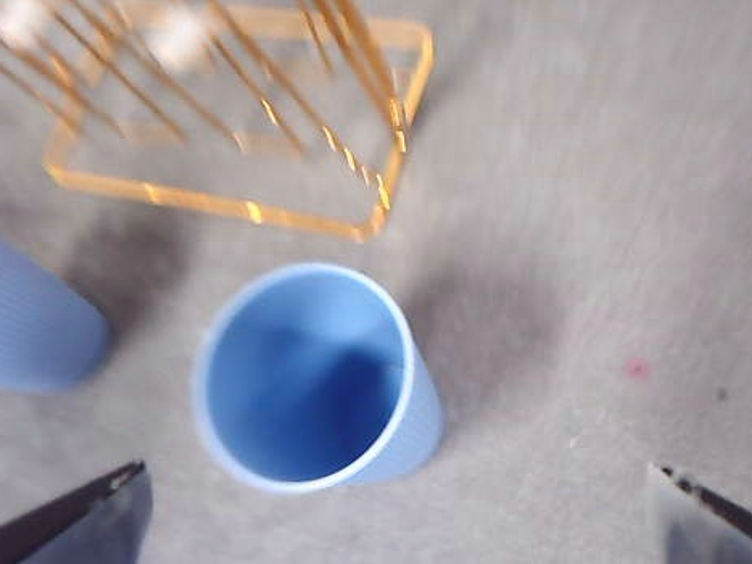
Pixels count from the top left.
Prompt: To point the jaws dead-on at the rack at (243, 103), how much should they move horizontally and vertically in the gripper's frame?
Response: left by 0.101 m; up by 0.048 m

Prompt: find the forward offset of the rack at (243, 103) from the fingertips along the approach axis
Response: 0.349 m

